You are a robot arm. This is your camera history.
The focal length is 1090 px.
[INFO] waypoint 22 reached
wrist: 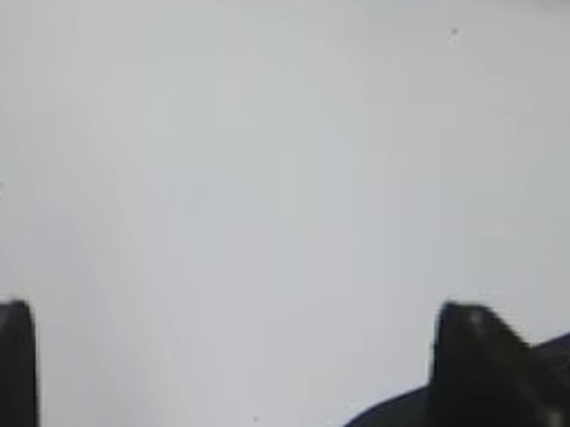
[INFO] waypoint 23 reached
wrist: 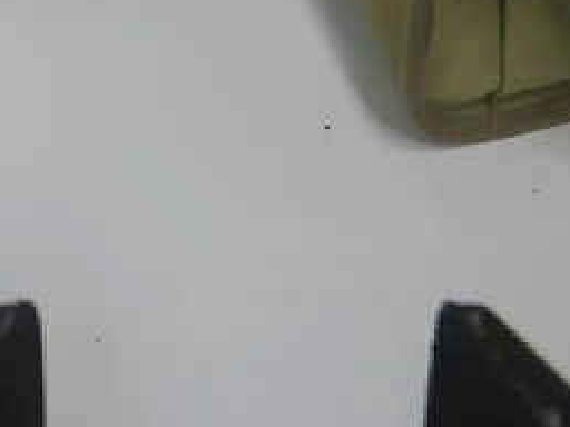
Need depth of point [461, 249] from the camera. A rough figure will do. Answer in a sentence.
It's 415mm away.
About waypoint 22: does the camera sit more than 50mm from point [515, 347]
yes
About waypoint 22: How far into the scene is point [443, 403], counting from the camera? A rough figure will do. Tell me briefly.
116mm or so.
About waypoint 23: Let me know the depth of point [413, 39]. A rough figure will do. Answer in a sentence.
I'd estimate 397mm.
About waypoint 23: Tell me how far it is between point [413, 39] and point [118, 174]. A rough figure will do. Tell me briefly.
About 124mm apart.
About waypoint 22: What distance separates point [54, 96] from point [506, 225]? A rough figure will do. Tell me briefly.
Estimated: 164mm.
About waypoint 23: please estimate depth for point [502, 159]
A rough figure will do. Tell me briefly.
437mm.
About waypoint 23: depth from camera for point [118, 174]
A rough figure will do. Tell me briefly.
424mm.
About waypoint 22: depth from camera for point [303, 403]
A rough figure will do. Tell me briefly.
Close to 364mm.
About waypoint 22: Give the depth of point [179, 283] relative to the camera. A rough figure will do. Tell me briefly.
Roughly 368mm from the viewpoint.
